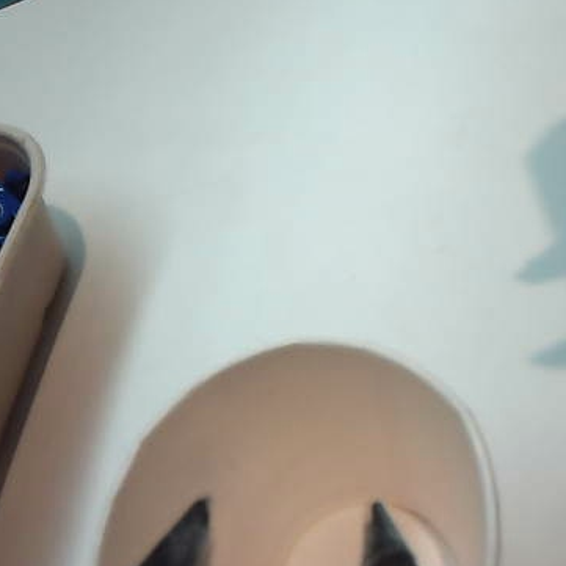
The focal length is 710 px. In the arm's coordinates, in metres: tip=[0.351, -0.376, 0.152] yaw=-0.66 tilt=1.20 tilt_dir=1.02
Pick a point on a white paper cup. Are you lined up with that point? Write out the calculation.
White paper cup: pixel (303, 433)
Spot straight below the gripper: below the picture
Gap right in the picture ≈ -0.019 m
Gap up in the picture ≈ 0.039 m
Picture right, in the arm's axes = (cos(yaw), sin(yaw)) = (cos(-0.66), sin(-0.66)) = (0.790, -0.613)
Picture up, in the arm's axes = (-sin(yaw), cos(yaw)) = (0.613, 0.790)
Move = gap right × picture right + gap up × picture up = -0.019 × (0.790, -0.613) + 0.039 × (0.613, 0.790) = (0.009, 0.042) m
New position = tip + move = (0.351, -0.376) + (0.009, 0.042) = (0.360, -0.334) m
Distance to move = √(0.009² + 0.042²) = 0.043 m
Lined up (within 0.02 m)? 0.043 ≥ 0.02, so no
